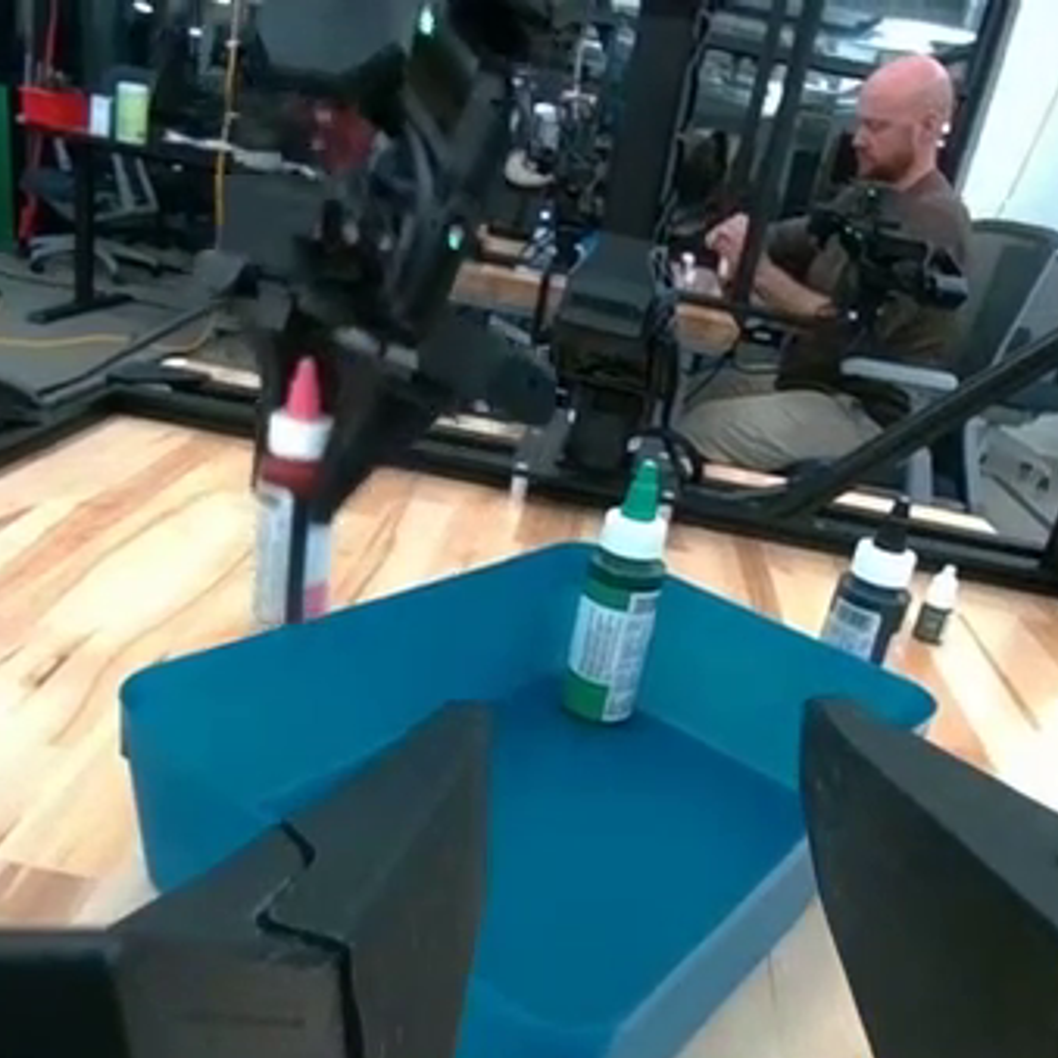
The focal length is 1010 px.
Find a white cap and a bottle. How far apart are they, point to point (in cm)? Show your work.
White cap: pixel (884, 566), depth ≈ 47.1 cm
Bottle: pixel (628, 563), depth ≈ 43.7 cm
Gap in the image plane ≈ 12.2 cm
Depth gap = 47.1 - 43.7 = 3.4 cm
Straight-line distance = √(gap in the image plane² + depth gap²) = √(12.2² + 3.4²) = 12.7 cm
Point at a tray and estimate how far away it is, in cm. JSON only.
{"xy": [650, 875], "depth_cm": 37.6}
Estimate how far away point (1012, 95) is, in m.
3.483
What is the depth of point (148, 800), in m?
0.300
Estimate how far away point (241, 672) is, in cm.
34.3
